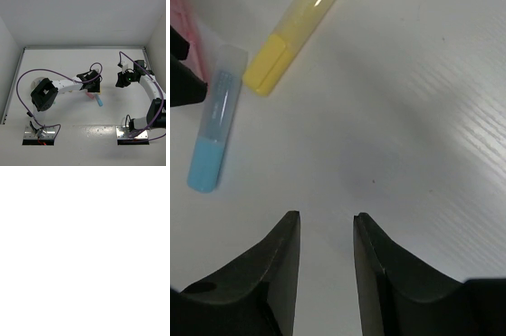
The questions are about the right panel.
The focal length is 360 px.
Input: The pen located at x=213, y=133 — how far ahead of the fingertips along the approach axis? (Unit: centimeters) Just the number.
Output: 12.5
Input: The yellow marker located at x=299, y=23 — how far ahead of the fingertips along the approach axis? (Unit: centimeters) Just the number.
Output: 15.8
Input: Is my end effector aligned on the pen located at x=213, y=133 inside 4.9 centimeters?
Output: Nope.
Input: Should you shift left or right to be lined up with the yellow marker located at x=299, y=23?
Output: left
